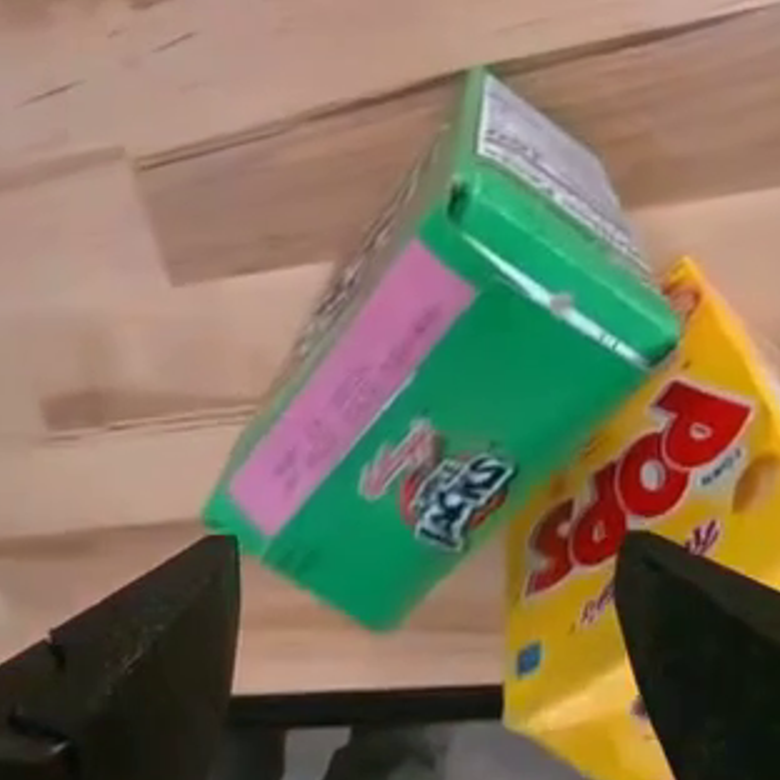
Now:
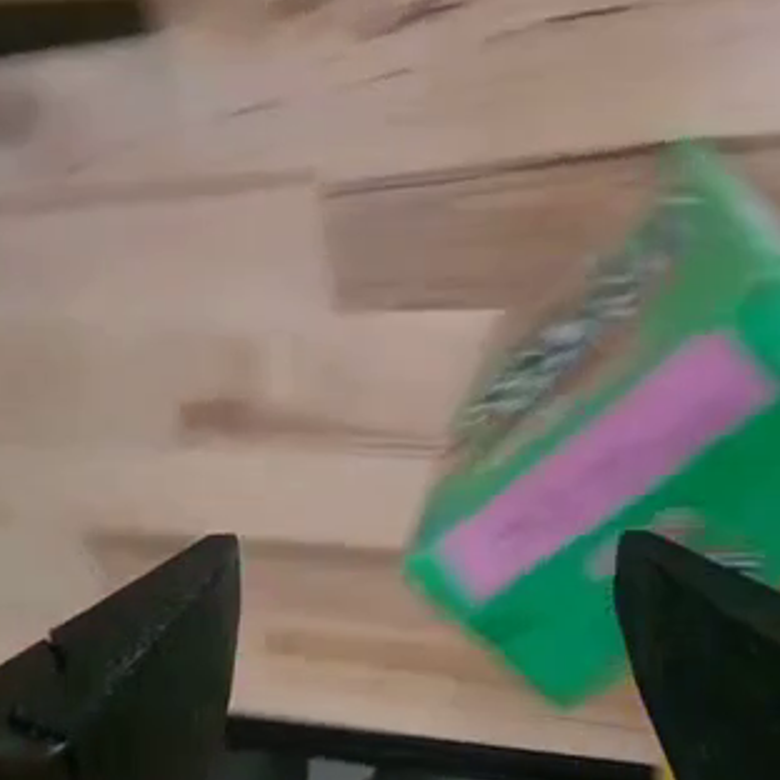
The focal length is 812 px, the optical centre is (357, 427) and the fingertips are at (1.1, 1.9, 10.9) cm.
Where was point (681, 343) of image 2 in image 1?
[394, 262]
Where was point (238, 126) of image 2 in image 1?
[38, 112]
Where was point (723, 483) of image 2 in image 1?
[445, 388]
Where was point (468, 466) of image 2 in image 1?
[260, 415]
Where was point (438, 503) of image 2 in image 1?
[234, 454]
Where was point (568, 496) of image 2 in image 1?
[324, 425]
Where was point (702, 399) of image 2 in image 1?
[416, 312]
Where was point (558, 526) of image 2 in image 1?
[321, 454]
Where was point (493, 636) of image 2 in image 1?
[293, 570]
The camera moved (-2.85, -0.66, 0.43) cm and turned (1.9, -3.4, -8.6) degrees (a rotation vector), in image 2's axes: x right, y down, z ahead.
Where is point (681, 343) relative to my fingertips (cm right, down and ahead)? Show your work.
In image 1: (394, 262)
Lens distortion: small
Corrected for the turn = (394, 262) rotated by (-1.9, 3.4, 8.6) degrees = (464, 300)
Disparity in x = 464 − 681 = -217 px
Pixels from centre = 464 − 357 = 107 px
Depth = (focal length × move right − pixels from centre × move ahead) ÷ disparity = (812 × (-2.85) − 107 × 0.43) ÷ (-217) = (-2314.2 − 46.01) ÷ (-217) = -2360.21 ÷ (-217) = 10.9 cm
Right of the camera = (x − centre x) × depth ÷ focal length = (681 − 357) × 10.9 ÷ 812 = 4.3 cm
Down from the camera = (y − centre y) × depth ÷ focal length = (343 − 427) × 10.9 ÷ 812 = -1.1 cm
From the fingertips = (right, down, depth) − fingertips = (4.3, -1.1, 10.9) − (1.1, 1.9, 10.9) = (3.2, -3.0, 0.0) cm
Would closing now pinch that exact spot? no
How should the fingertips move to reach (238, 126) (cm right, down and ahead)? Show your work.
In image 1: (38, 112)
Lens distortion: small
Corrected for the turn = (38, 112) rotated by (-1.9, 3.4, 8.6) degrees = (143, 109)
Disparity in x = 143 − 238 = -95 px
Pixels from centre = 143 − 357 = -214 px
Depth = (focal length × move right − pixels from centre × move ahead) ÷ disparity = (812 × (-2.85) − (-214) × 0.43) ÷ (-95) = (-2314.2 − (-92.02)) ÷ (-95) = -2222.18 ÷ (-95) = 23.4 cm
Right of the camera = (x − centre x) × depth ÷ focal length = (238 − 357) × 23.4 ÷ 812 = -3.4 cm
Down from the camera = (y − centre y) × depth ÷ focal length = (126 − 427) × 23.4 ÷ 812 = -8.7 cm
From the fingertips = (right, down, depth) − fingertips = (-3.4, -8.7, 23.4) − (1.1, 1.9, 10.9) = (-4.5, -10.6, 12.5) cm
Would closing now pinch that exact spot? no
